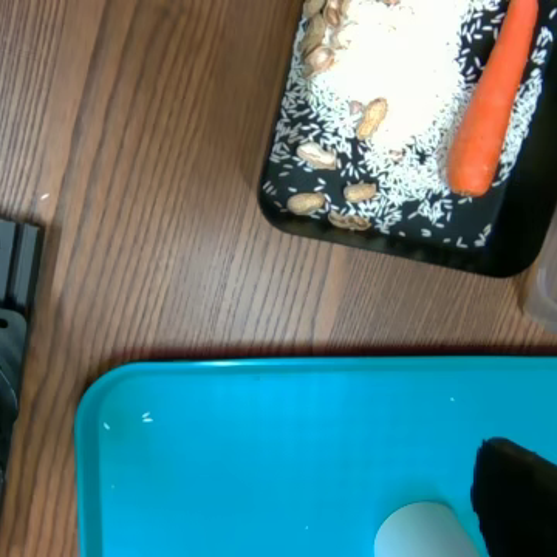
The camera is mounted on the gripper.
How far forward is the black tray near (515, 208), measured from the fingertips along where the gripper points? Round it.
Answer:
Around 10 inches
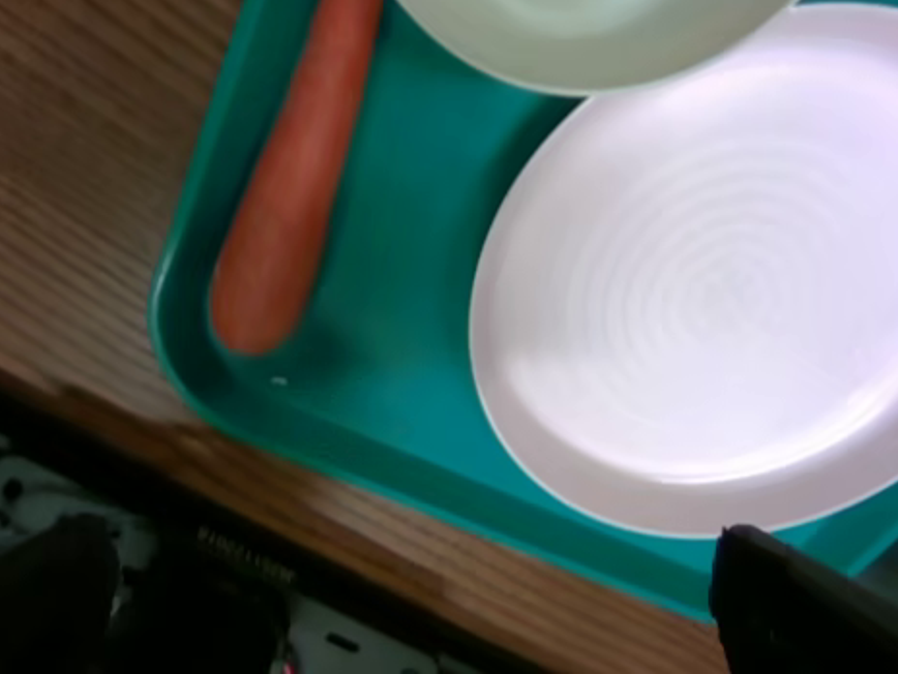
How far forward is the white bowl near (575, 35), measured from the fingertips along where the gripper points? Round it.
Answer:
Around 5 inches
